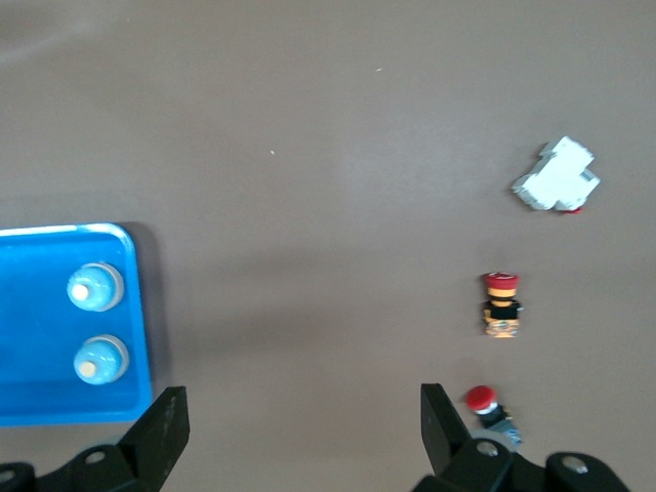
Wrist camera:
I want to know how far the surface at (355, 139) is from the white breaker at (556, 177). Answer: 24.1 cm
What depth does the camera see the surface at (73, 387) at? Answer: 55.2 cm
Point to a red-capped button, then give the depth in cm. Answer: (488, 401), 49.5 cm
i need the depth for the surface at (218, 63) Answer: 49.8 cm
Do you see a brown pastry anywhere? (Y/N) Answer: N
